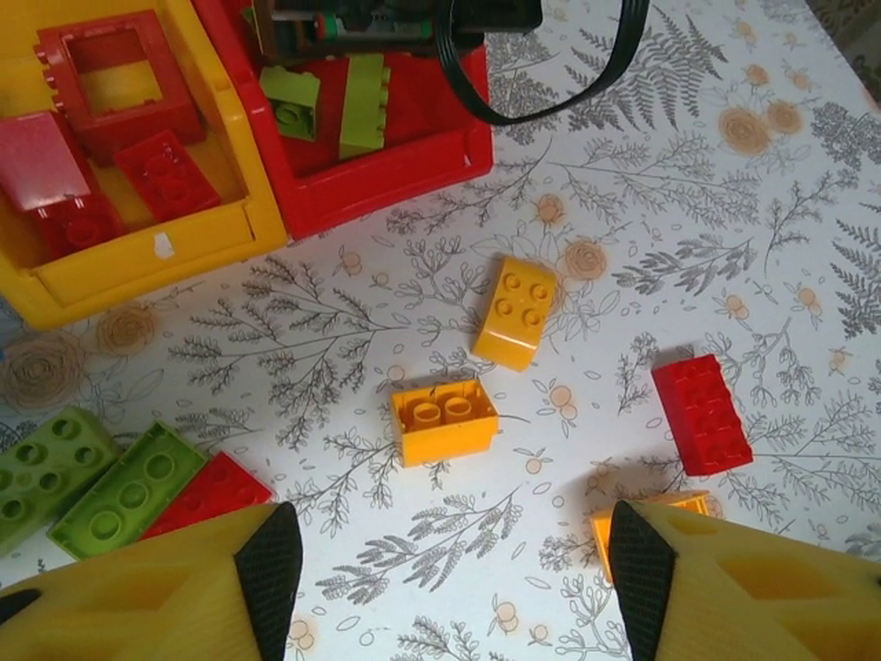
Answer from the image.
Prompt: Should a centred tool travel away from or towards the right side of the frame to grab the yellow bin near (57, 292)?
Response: away from

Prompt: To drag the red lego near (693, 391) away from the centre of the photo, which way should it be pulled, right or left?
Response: right

